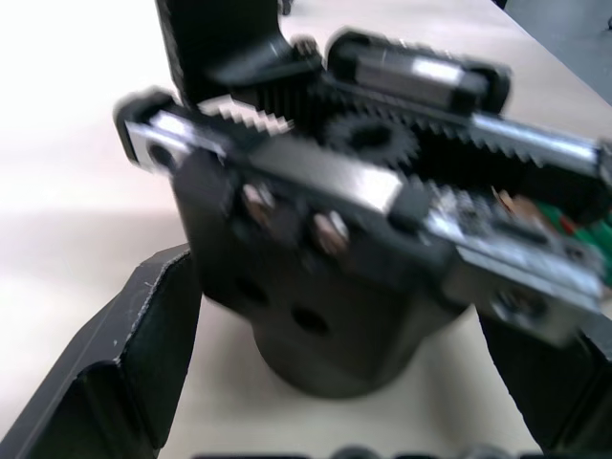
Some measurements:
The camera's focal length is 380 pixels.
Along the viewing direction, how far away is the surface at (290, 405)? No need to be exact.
Estimated at 9 cm.
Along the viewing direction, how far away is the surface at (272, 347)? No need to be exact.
Estimated at 9 cm.
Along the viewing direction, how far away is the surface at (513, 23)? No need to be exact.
Estimated at 29 cm.
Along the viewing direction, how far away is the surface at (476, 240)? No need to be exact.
Estimated at 5 cm.
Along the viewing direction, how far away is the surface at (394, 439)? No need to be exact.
Estimated at 9 cm.
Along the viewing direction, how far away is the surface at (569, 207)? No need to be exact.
Estimated at 6 cm.
